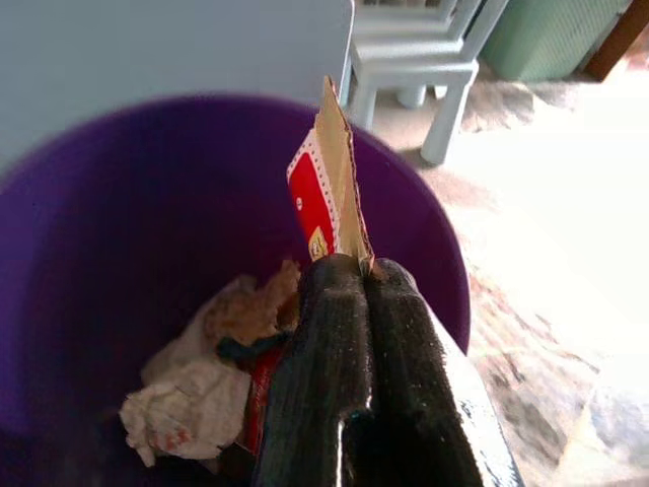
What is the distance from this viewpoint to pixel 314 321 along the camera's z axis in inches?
2.61

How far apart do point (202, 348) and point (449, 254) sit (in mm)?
283

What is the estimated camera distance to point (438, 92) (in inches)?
52.01

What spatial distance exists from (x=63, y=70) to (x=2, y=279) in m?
0.176

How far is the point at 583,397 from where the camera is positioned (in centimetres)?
83.6

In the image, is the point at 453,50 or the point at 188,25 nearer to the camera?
the point at 188,25

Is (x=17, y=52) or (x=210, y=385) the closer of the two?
(x=17, y=52)

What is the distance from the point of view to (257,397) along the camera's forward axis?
0.387 meters

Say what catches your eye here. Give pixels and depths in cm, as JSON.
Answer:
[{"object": "crumpled trash", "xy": [203, 397], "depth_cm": 38.3}]

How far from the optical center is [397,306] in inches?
2.73

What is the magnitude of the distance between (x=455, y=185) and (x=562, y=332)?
0.448 m

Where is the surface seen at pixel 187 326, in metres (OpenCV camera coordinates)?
(-0.153, 0.090, 0.447)

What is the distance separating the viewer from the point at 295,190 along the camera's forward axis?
165 millimetres

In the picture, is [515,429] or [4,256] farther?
[515,429]

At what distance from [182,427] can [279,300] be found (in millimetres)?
139

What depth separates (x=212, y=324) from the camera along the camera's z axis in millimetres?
427

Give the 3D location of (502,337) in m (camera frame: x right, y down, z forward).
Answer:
(0.378, 0.203, 0.887)

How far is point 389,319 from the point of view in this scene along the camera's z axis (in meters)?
0.067
